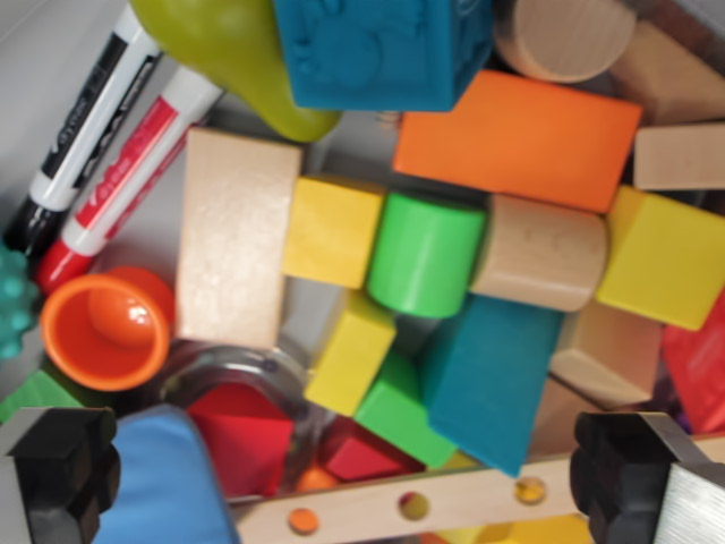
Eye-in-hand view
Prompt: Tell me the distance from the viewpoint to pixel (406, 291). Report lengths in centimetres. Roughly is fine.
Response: ~23 centimetres

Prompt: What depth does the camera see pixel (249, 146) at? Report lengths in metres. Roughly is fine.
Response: ~0.23 metres

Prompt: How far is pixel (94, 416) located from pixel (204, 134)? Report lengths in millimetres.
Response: ~152 millimetres

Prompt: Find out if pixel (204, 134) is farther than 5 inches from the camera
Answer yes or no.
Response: Yes

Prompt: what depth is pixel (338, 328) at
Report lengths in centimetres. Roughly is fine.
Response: ~23 centimetres

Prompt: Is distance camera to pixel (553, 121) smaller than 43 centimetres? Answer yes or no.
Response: Yes

